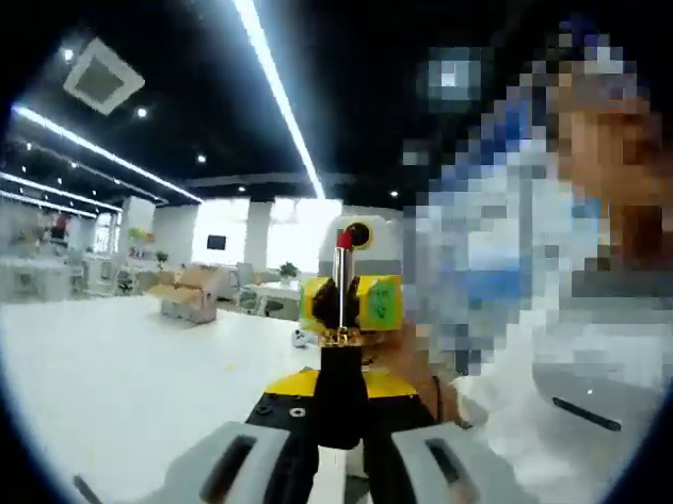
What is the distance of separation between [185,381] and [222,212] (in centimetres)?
645.7

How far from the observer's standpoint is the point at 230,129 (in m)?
3.015

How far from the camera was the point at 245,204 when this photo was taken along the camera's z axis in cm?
587.5

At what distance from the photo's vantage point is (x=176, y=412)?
0.724 feet

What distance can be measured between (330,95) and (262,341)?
2.824 meters

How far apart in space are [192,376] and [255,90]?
3.056 metres

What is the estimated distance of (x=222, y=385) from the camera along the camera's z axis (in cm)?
35.2

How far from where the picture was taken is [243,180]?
15.766ft

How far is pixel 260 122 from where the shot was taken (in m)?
2.895

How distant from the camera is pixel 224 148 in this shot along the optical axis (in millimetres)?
3573

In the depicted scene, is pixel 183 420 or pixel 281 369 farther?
pixel 281 369

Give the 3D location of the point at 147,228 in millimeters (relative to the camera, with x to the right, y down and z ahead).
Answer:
(-4560, -640, 3992)

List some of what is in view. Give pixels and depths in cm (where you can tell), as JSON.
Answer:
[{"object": "white counter", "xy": [121, 389]}, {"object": "cardboard box", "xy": [186, 298], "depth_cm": 66.4}]

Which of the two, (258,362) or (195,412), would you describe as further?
(258,362)

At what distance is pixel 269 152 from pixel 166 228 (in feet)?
15.699

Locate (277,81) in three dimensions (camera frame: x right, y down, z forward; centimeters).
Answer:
(-56.6, -164.8, 164.9)

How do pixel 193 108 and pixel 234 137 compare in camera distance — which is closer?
pixel 193 108

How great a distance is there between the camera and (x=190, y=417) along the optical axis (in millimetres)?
225
